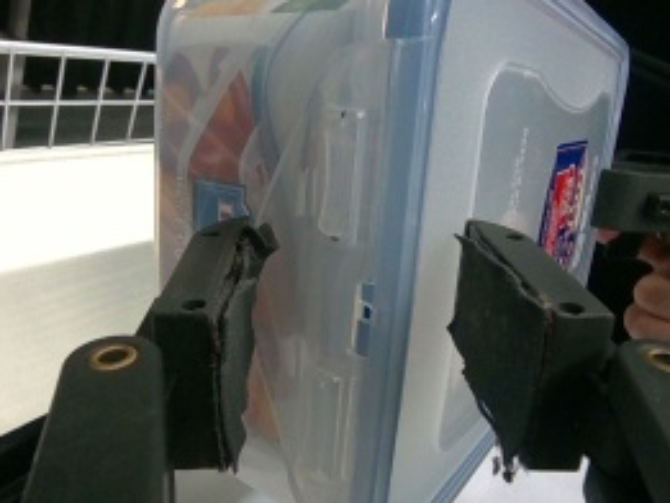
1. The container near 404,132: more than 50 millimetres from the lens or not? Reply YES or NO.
YES
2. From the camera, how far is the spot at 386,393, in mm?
Approximately 102 millimetres.
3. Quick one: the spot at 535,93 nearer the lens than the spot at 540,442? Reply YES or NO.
NO
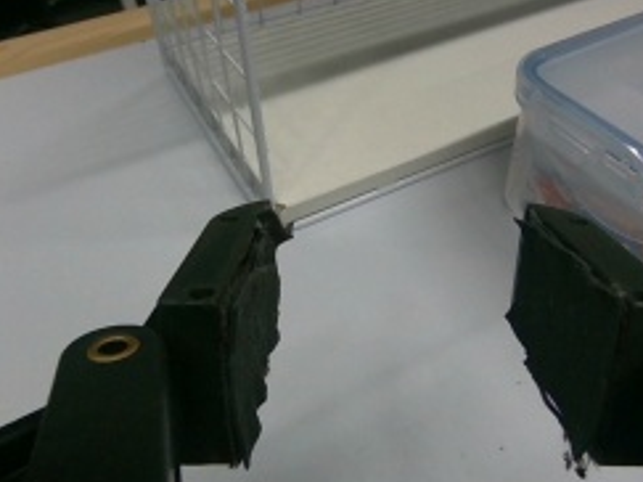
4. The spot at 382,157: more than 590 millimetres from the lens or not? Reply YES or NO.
NO
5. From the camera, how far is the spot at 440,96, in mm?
Approximately 293 millimetres.
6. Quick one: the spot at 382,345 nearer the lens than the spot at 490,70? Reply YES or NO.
YES
